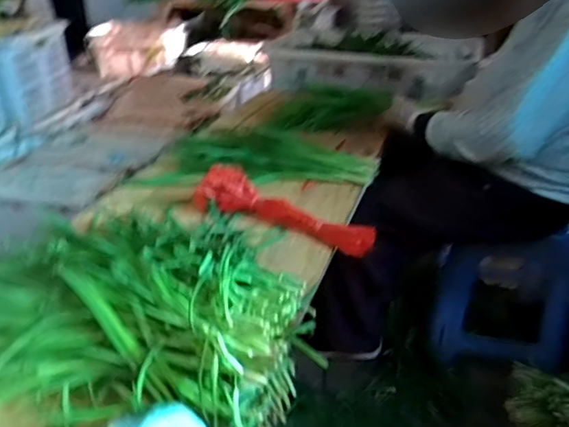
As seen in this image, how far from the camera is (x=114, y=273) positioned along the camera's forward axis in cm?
55.7

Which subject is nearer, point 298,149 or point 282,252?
point 282,252

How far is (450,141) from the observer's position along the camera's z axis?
3.435 feet

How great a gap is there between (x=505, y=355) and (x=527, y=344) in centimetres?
8.0

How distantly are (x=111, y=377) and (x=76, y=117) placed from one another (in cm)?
212.6

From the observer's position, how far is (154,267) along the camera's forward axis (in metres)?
0.57

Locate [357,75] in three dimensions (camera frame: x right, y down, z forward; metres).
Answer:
(0.238, -0.449, 1.607)

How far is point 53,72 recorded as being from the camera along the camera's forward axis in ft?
8.08

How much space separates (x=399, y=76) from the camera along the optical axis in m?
1.63

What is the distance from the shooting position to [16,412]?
48.7 cm

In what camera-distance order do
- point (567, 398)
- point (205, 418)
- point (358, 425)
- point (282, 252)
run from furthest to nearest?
point (358, 425), point (567, 398), point (282, 252), point (205, 418)

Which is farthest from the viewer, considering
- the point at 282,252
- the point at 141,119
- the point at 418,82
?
the point at 141,119

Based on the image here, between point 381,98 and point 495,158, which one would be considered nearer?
point 495,158

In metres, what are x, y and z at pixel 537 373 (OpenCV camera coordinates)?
(0.638, 0.403, 1.244)

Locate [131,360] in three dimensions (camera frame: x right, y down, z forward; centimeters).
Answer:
(-15.2, 14.6, 48.7)

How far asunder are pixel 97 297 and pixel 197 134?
0.77m

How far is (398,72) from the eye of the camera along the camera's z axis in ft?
5.28

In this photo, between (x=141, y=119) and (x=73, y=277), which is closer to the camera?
(x=73, y=277)

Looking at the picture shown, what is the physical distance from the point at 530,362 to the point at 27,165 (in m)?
1.80

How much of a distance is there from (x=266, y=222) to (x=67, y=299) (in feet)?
1.27

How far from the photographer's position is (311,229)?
0.82 meters

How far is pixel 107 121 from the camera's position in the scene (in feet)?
7.90

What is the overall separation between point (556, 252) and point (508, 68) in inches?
19.47
